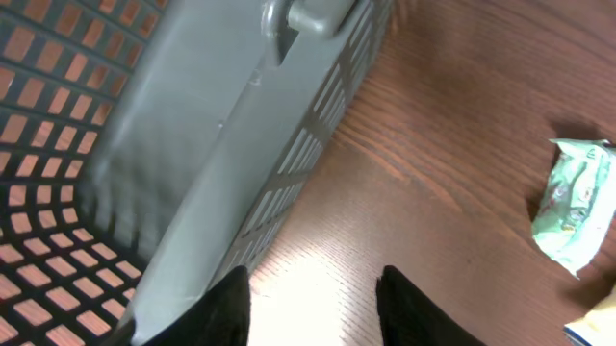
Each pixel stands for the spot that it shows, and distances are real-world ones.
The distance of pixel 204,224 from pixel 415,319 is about 10.3 cm.
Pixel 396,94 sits 33.3 cm from the camera.
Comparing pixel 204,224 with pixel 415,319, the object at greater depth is pixel 204,224.
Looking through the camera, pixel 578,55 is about 30.1 cm away.
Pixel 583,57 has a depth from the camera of 30.0 cm.
